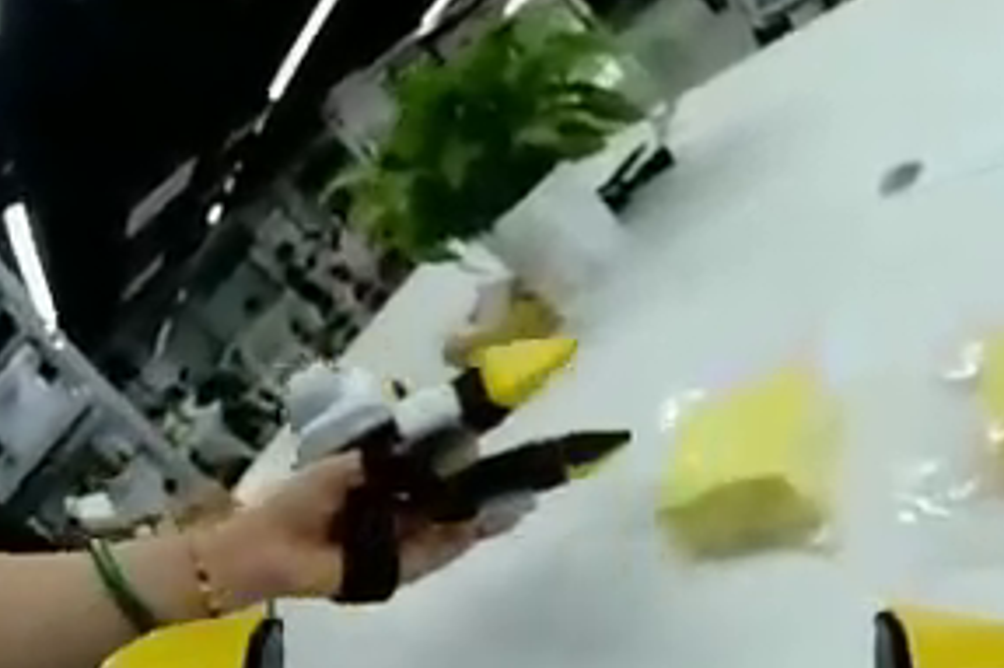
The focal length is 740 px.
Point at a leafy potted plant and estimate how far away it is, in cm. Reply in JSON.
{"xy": [495, 117], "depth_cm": 78.9}
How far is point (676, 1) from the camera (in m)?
5.131
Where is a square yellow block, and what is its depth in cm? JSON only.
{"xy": [753, 449], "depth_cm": 35.0}
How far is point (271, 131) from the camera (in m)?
5.359
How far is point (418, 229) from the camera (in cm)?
84.6
